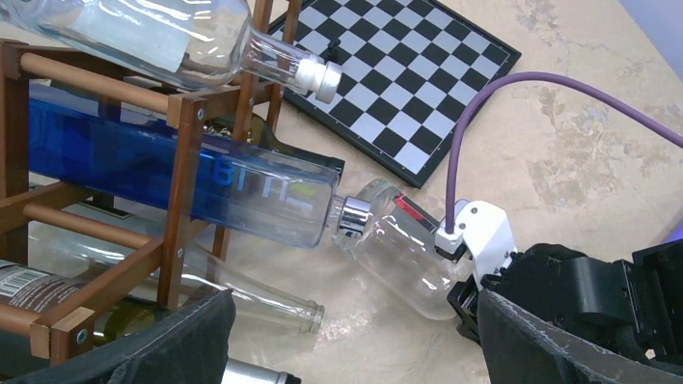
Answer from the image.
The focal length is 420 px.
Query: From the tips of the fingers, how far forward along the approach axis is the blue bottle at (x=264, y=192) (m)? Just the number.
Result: 0.161
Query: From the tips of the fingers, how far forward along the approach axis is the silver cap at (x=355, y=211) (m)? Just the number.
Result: 0.160
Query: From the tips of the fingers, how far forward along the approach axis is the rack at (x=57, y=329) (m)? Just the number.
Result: 0.016
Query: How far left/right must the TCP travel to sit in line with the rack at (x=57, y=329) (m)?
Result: 0.147 to the left
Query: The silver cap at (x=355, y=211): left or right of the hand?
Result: left
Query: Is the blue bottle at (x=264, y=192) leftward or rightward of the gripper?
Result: left
